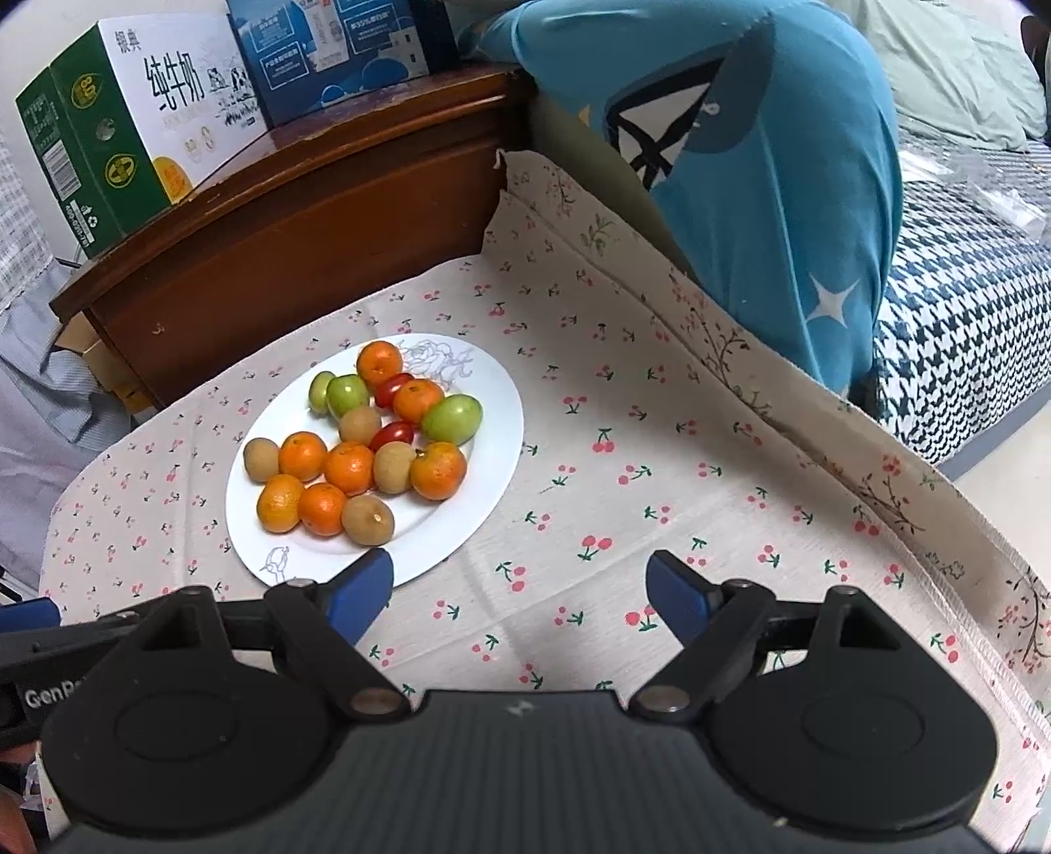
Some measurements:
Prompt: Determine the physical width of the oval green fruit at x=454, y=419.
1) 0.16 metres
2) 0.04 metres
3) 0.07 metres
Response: 2) 0.04 metres

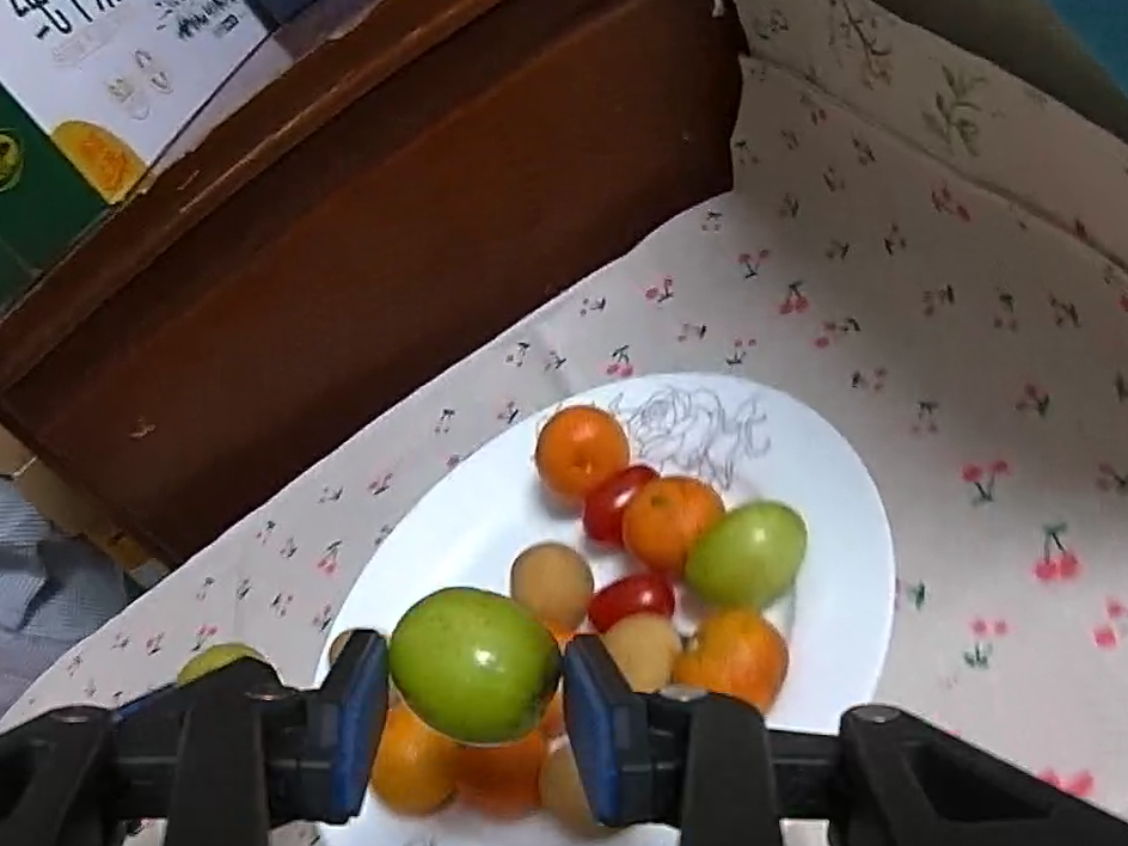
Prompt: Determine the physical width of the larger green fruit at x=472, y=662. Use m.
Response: 0.03 metres.

